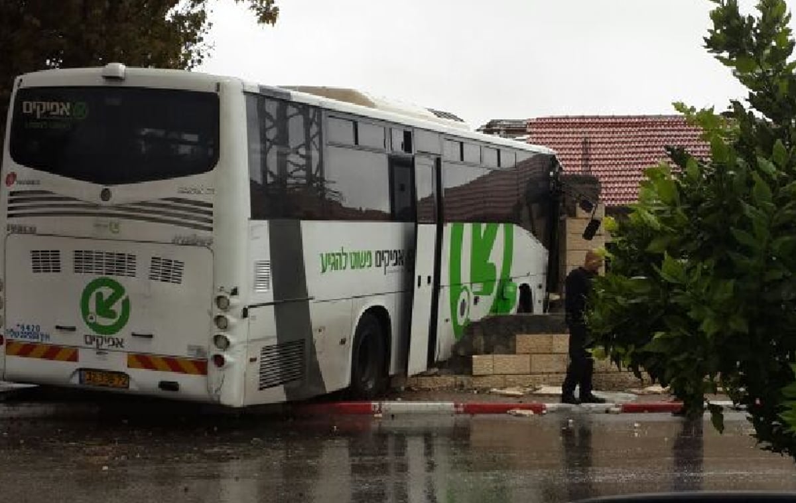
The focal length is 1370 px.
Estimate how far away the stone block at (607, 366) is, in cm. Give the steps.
Opposite edges: (594, 366), (620, 368)
Physical size ≈ 32.5 cm
Apparent size = √((620 − 594)² + (368 − 366)²) = 26 px
Depth = focal length × physical size / apparent size = 1370 × 32.5 / 26 = 1712.5 cm
